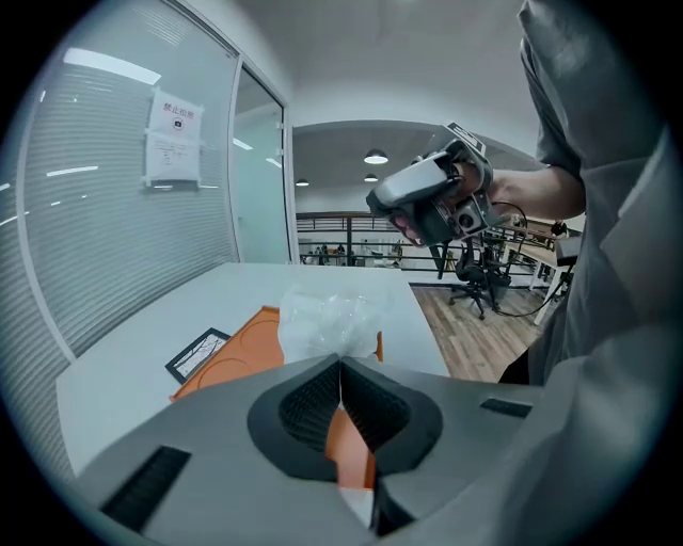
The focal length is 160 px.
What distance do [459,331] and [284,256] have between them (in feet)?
6.802

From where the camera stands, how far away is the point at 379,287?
1.874ft

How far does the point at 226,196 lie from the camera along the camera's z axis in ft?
2.856

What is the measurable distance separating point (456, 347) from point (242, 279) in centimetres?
159.3

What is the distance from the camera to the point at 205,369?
0.173 meters

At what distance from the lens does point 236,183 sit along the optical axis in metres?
0.924

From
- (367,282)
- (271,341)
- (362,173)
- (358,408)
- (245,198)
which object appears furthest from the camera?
(362,173)

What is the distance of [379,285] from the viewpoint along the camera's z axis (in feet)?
1.923

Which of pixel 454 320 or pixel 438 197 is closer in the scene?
pixel 438 197

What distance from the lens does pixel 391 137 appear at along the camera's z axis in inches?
112.54

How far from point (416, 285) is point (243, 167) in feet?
7.796

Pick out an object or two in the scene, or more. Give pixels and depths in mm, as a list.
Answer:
- box [229, 359]: 200 mm

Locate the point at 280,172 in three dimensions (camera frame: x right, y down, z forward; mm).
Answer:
(-697, -1138, 1588)

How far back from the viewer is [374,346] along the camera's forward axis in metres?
0.118

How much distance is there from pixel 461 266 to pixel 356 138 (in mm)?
3380

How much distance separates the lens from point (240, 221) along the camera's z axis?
1089 millimetres

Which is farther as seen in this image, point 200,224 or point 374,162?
point 374,162

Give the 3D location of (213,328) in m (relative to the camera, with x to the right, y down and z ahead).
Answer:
(-0.322, 0.143, 0.331)
